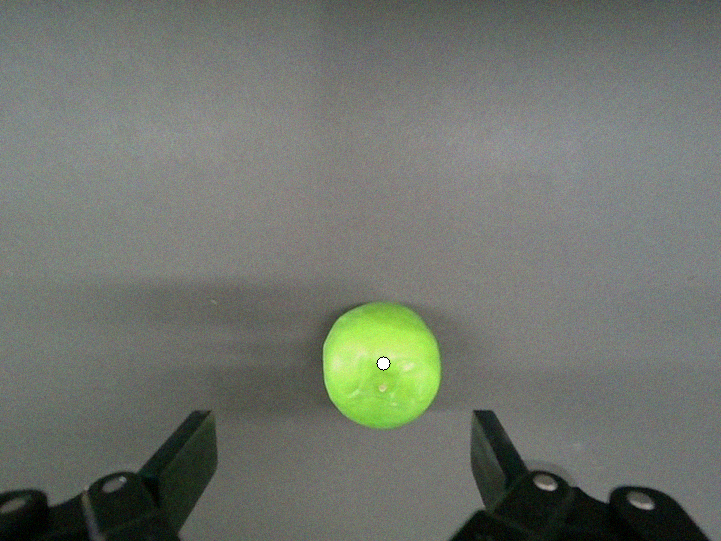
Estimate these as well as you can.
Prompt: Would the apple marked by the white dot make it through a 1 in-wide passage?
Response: no

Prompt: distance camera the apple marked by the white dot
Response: 10.1 in

